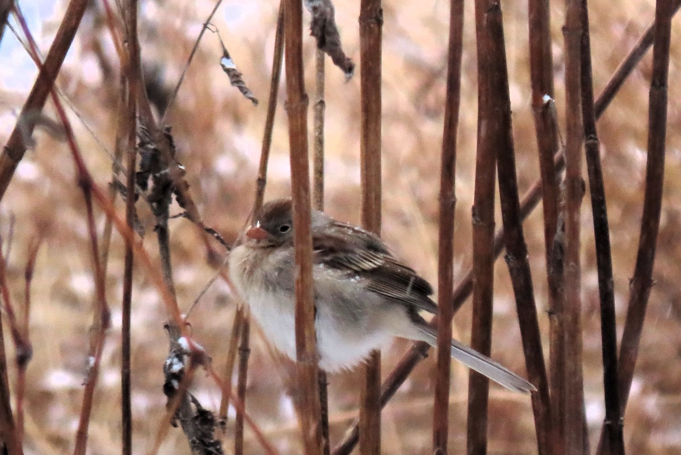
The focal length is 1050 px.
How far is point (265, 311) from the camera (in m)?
0.400
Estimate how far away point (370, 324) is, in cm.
41.4
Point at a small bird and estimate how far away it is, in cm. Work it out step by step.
Position in the image: (340, 291)
Opposite edges: (234, 248), (534, 387)
Size in pixels = √((534 - 234)² + (387 - 248)²) = 331 px
True size ≈ 13.0 cm
Distance from the camera = focal length · true size / size in pixels = 1050 · 13.0 / 331 = 41.2 cm
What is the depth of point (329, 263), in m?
0.413
